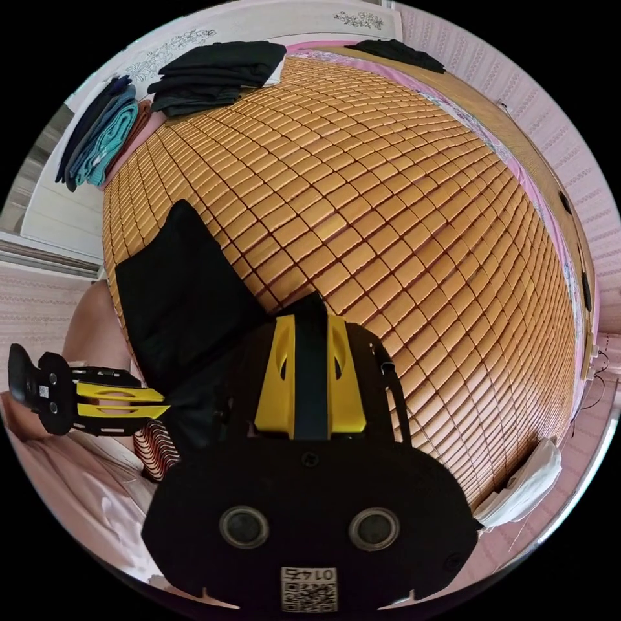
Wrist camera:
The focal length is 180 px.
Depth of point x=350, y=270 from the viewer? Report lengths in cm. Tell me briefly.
Relative to the camera, point x=350, y=270 sits at a depth of 21.5 centimetres.
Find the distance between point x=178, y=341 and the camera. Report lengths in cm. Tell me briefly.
The depth of point x=178, y=341 is 21.1 centimetres.
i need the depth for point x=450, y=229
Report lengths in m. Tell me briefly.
The range from the camera to point x=450, y=229 is 0.203 metres.
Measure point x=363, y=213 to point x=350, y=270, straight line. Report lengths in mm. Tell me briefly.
Taking depth into account, point x=363, y=213 and point x=350, y=270 are 86 millimetres apart.
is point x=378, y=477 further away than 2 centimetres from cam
Yes.
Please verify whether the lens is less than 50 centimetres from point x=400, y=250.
Yes.
